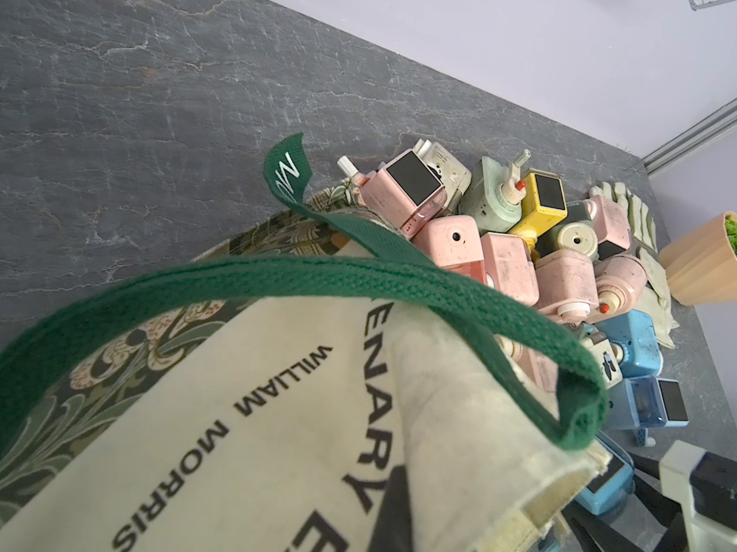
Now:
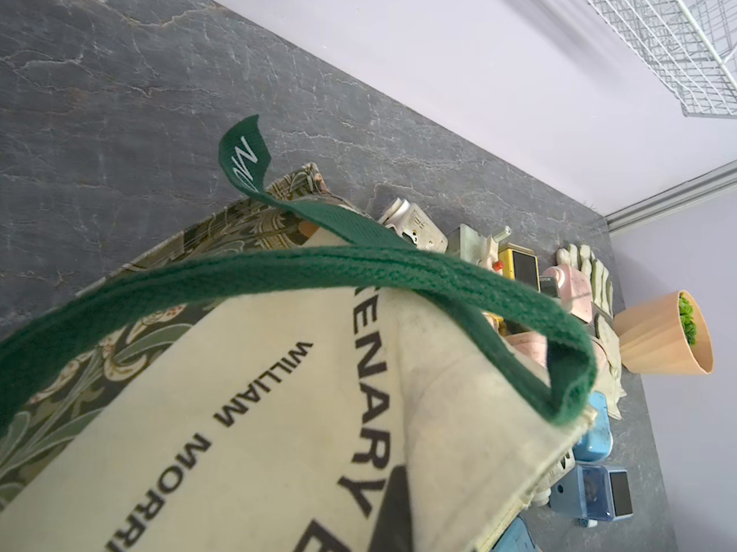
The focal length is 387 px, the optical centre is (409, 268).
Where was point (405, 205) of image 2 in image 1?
[427, 143]
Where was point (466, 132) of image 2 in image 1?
[484, 84]
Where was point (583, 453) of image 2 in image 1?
[631, 369]
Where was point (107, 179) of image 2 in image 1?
[175, 136]
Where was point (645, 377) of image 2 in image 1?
[700, 309]
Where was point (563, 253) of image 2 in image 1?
[596, 190]
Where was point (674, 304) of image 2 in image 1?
[720, 226]
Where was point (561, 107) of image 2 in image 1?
[574, 41]
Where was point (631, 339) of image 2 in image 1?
[678, 269]
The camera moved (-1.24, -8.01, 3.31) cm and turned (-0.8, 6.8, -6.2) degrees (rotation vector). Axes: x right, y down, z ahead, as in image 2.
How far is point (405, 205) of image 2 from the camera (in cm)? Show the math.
Match in image 1: (427, 143)
Lens distortion: small, but non-square pixels can throw off triangulation
Estimated depth ~ 42.3 cm
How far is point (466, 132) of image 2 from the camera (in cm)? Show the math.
Match in image 1: (484, 84)
Lens distortion: small, but non-square pixels can throw off triangulation
Estimated depth ~ 59.9 cm
